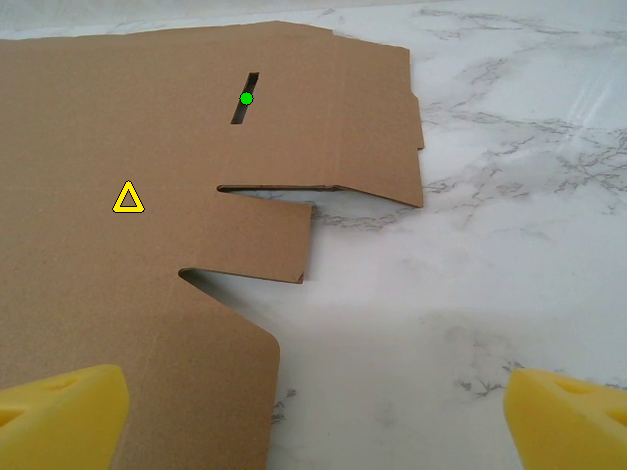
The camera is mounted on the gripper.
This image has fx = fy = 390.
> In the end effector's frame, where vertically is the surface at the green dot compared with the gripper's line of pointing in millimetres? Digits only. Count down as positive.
-50
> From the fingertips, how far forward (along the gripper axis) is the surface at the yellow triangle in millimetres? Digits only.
123
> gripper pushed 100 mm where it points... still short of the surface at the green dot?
yes
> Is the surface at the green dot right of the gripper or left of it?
left
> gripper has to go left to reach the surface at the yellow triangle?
yes
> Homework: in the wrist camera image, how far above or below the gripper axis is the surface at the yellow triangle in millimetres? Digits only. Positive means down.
-7
